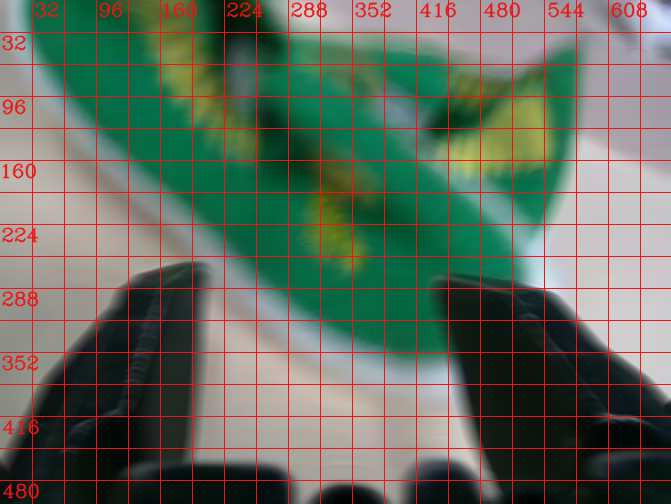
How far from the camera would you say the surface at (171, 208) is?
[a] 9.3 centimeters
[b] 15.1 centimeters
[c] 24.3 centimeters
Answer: b
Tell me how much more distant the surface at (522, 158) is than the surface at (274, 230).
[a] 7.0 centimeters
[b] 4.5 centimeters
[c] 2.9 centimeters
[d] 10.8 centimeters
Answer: b
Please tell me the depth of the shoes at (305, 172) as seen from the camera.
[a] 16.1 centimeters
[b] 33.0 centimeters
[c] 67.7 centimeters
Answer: a
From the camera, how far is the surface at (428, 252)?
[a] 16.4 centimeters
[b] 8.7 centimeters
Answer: a
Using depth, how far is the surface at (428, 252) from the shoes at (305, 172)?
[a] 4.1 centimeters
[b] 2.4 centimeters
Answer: a
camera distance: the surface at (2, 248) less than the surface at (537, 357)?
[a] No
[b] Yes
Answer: a
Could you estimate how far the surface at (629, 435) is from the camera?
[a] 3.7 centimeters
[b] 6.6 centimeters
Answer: b
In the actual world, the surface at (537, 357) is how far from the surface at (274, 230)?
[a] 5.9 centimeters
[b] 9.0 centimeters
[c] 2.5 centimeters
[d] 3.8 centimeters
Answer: b
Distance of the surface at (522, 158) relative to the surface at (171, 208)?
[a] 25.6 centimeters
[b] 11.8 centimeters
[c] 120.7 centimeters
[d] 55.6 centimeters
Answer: b
